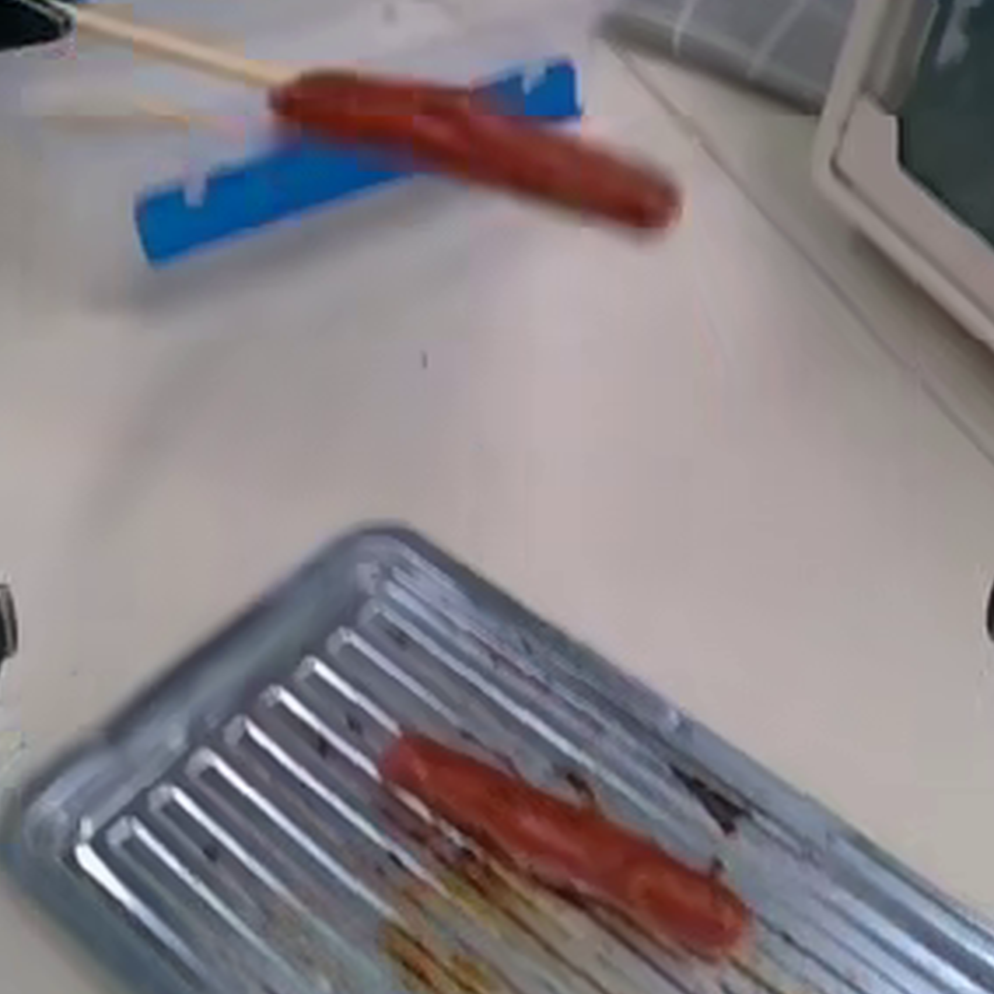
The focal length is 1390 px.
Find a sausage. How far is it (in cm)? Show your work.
Location: (582, 855)
Edge pixels: (382, 759), (747, 929)
Size in pixels = √((747 − 382)² + (929 − 759)²) = 403 px
Real size ≈ 9.2 cm
Distance from the camera = focal length × real size / size in pixels = 1390 × 9.2 / 403 = 31.7 cm
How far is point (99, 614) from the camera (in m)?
0.37
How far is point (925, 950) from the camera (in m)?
0.31
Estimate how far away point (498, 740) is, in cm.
34.3
